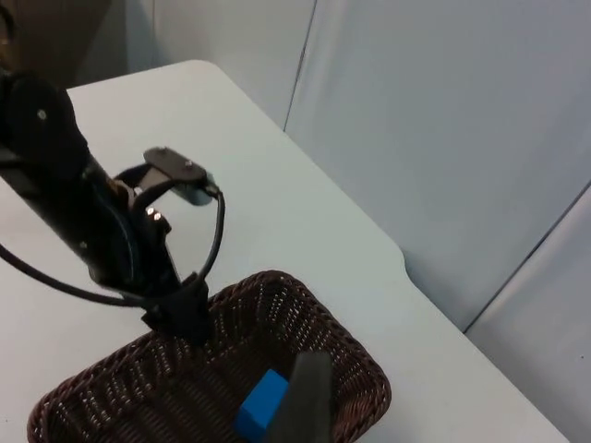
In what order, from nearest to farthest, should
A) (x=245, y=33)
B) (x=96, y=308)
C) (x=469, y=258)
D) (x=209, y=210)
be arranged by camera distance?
(x=96, y=308), (x=469, y=258), (x=209, y=210), (x=245, y=33)

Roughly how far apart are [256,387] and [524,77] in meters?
0.400

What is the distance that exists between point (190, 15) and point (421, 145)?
1.719ft

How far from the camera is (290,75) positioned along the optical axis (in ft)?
2.755

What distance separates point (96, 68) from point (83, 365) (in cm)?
103.1

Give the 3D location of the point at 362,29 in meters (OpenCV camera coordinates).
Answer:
(0.084, -0.257, 0.699)

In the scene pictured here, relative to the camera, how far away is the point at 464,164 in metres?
0.655

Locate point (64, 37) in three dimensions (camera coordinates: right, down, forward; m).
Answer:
(-0.595, -0.519, 1.470)

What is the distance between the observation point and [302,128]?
2.843ft

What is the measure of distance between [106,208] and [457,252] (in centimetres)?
46.8

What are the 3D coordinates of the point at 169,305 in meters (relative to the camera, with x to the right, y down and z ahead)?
(-0.100, 0.055, 0.452)

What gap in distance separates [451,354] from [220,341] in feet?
0.938

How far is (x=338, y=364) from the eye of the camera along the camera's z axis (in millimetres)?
601

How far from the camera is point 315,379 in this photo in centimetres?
10.0

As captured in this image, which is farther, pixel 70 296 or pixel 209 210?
pixel 209 210

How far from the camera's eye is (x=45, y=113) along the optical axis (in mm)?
344

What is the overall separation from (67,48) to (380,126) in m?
1.084

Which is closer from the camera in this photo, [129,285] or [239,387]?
[129,285]

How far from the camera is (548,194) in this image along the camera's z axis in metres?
0.587

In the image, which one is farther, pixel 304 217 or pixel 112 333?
pixel 304 217

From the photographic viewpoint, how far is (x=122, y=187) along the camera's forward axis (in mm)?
411

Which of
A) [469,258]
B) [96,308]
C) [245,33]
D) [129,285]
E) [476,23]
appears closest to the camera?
[129,285]

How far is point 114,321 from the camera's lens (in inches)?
24.42
